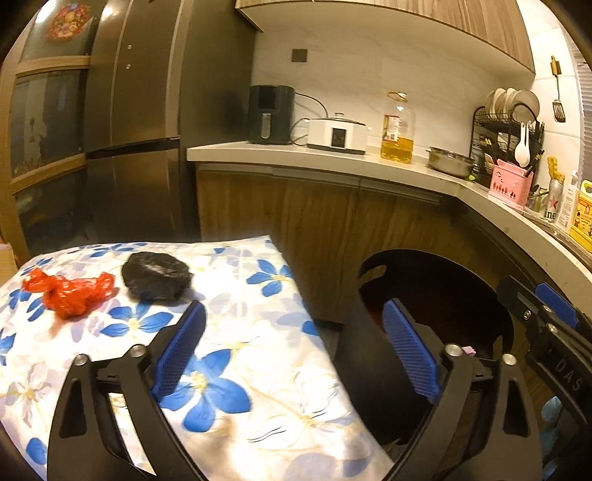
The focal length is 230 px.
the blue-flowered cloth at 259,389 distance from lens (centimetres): 18.6
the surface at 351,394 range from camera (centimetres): 20.8
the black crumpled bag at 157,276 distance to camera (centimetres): 24.2
